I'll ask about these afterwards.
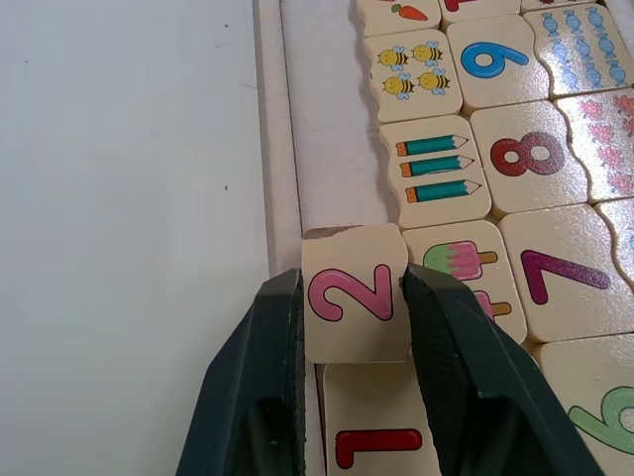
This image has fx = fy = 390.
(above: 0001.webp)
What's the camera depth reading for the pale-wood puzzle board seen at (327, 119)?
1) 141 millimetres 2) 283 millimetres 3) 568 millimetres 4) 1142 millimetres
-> 1
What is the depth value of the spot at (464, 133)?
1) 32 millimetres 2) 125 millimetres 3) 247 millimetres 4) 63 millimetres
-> 2
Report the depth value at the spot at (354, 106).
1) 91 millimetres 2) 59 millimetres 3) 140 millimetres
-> 3
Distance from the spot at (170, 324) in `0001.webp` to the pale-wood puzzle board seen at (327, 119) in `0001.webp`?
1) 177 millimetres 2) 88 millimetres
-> 2
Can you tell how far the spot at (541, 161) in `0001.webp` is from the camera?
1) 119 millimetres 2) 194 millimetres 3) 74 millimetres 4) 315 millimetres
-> 1
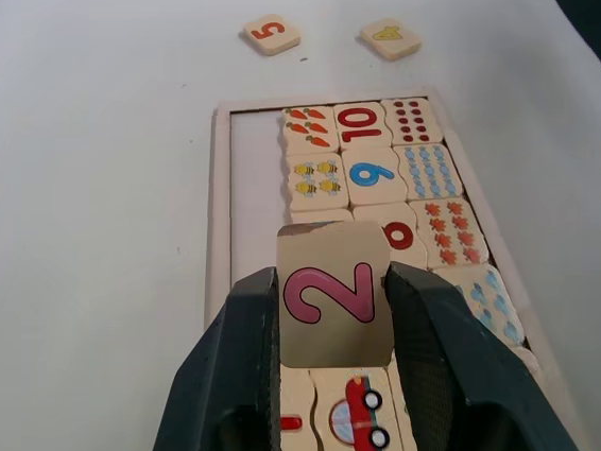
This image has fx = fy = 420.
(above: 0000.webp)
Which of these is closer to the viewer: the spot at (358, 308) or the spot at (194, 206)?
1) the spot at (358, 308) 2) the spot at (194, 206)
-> 1
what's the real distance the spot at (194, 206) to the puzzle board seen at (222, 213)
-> 17 millimetres
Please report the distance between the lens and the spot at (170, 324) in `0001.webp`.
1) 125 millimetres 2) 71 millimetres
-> 1
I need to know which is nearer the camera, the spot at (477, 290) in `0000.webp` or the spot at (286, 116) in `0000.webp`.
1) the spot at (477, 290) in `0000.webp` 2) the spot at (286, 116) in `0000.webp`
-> 1
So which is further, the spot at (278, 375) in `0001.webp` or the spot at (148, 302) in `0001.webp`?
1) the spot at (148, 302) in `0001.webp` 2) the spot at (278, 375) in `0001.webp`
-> 1
